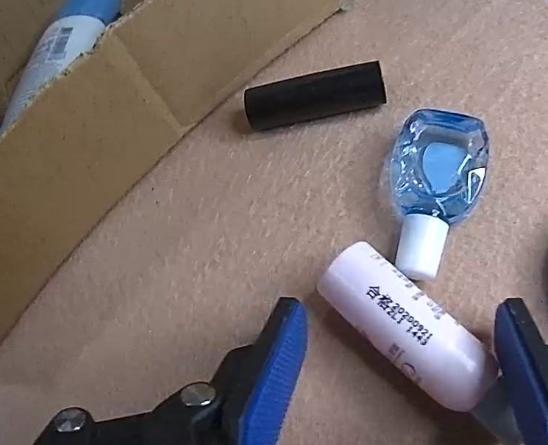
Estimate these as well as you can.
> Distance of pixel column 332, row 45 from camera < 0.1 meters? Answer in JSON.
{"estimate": false}
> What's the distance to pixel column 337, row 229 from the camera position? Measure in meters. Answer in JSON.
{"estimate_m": 0.148}
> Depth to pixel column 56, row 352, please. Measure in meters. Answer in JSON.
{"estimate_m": 0.162}
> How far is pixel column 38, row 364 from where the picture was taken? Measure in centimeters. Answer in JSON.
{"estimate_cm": 16.3}
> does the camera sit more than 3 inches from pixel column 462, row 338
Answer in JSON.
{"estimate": true}
